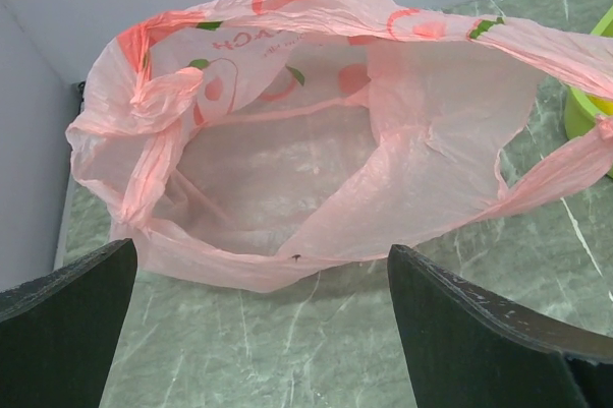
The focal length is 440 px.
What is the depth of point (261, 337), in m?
0.39
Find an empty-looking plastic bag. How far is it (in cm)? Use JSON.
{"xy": [429, 127], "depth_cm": 38.4}
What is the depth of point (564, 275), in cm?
37.8
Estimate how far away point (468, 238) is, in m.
0.41
